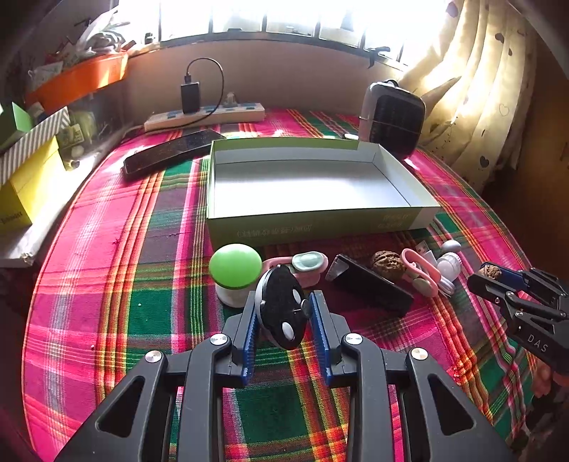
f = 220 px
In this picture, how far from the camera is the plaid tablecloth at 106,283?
13.7 centimetres
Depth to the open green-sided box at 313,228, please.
18.0 centimetres
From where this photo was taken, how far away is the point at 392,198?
25.4 centimetres
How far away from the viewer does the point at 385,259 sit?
15.6 centimetres
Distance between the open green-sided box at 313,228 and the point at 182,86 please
39.5 centimetres
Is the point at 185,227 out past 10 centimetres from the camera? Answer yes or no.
yes
